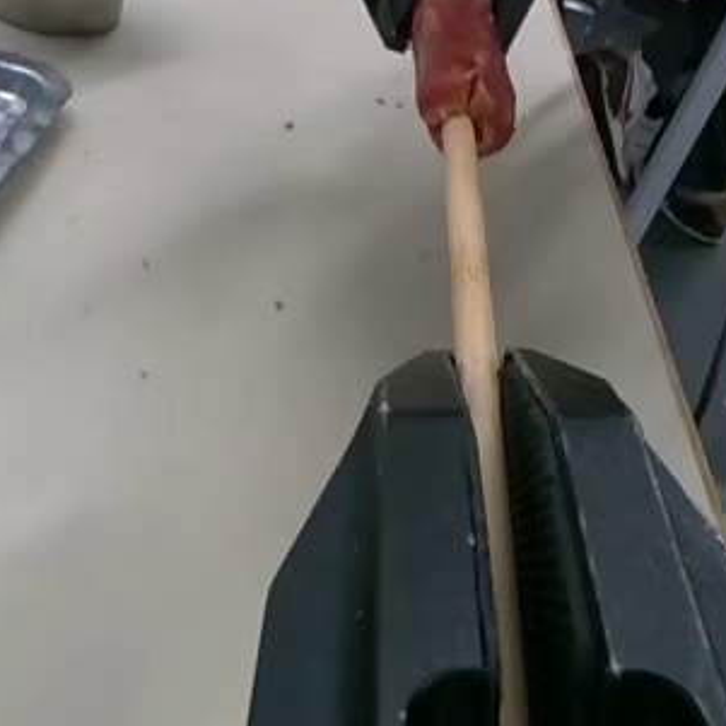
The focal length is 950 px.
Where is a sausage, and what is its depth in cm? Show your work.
Location: (457, 54)
Opposite edges: (411, 39), (493, 19)
Apparent size = √((493 - 411)² + (39 - 19)²) = 84 px
Physical size ≈ 1.4 cm
Depth = focal length · physical size / apparent size = 950 · 1.4 / 84 = 15.8 cm
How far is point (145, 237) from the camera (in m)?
0.24
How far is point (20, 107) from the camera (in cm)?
27.1
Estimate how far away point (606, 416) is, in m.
0.08
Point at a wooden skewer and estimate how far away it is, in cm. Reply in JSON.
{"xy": [469, 266], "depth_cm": 11.8}
